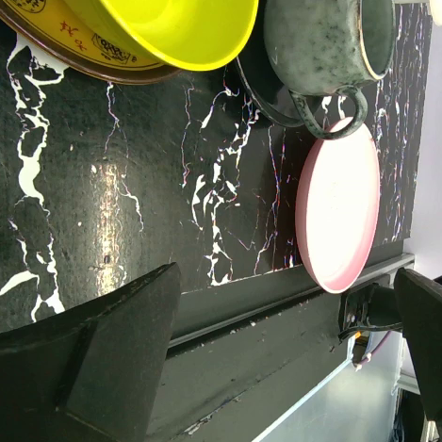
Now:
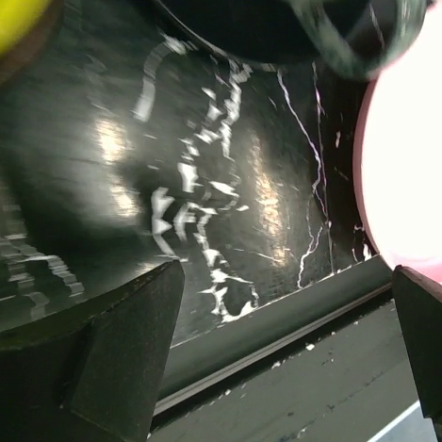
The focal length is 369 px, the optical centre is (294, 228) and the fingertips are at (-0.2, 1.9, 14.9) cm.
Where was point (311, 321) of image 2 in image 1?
[256, 307]
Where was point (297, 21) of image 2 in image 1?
[292, 99]
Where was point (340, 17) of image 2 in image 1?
[311, 106]
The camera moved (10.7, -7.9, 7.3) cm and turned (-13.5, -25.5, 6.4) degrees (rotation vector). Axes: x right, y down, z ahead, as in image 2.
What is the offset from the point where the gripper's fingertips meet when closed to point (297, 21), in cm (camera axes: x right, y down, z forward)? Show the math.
Match in image 1: (292, 99)
Lens distortion: small
Corrected for the turn = (292, 99) rotated by (13.5, 25.5, -6.4) degrees = (455, -40)
Parallax in x = 455 - 297 = 158 px
Pixels from centre = 455 - 294 = 161 px
Depth = (focal length · move right - pixels from centre · move ahead) / parallax = (369 · 10.7 - 161 · 7.3) / 158 = (3948.3 - 1175.3) / 158 = 2773 / 158 = 17.6 cm
Right of the camera ≈ 0.1 cm
Down from the camera ≈ -10.1 cm
Offset = (right, down, depth) - fingertips = (0.1, -10.1, 17.6) - (-0.2, 1.9, 14.9) = (0.3, -12.0, 2.7) cm
If I closed now, would that point be between the fingertips? no
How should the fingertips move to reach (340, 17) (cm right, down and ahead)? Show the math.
Match in image 1: (311, 106)
Lens distortion: small
Corrected for the turn = (311, 106) rotated by (13.5, 25.5, -6.4) degrees = (482, -39)
Parallax in x = 482 - 340 = 142 px
Pixels from centre = 482 - 294 = 188 px
Depth = (focal length · move right - pixels from centre · move ahead) / parallax = (369 · 10.7 - 188 · 7.3) / 142 = (3948.3 - 1372.4) / 142 = 2575.9 / 142 = 18.1 cm
Right of the camera ≈ 2.3 cm
Down from the camera ≈ -10.5 cm
Offset = (right, down, depth) - fingertips = (2.3, -10.5, 18.1) - (-0.2, 1.9, 14.9) = (2.5, -12.4, 3.2) cm
If I closed now, would that point be between the fingertips? no
